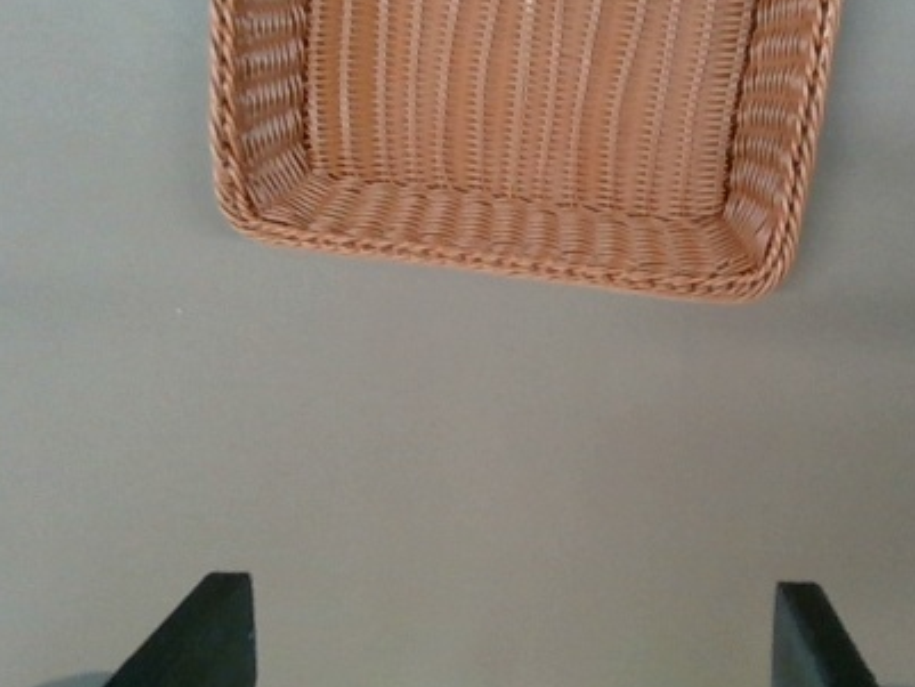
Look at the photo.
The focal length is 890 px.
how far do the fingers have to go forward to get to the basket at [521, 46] about 0.397 m
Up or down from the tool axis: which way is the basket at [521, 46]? up
